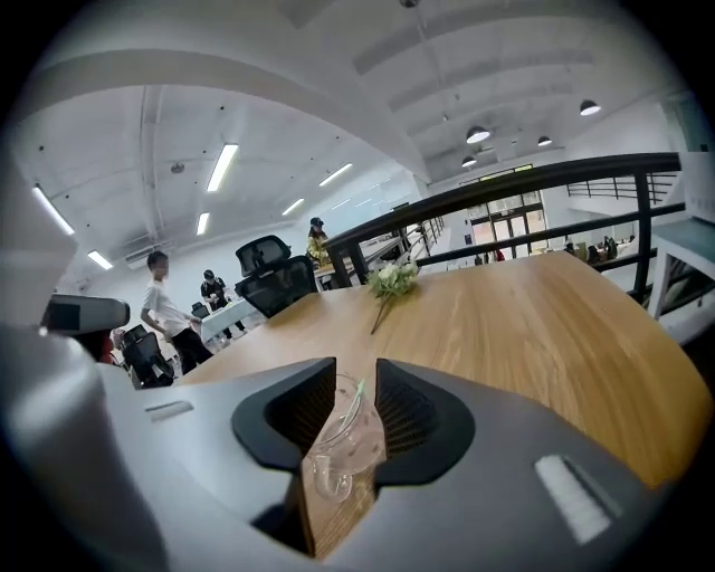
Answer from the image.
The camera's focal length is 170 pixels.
- the point at [275, 191] depth: 5.1 m
- black railing visible: YES
- the point at [329, 158] camera distance: 4.4 m
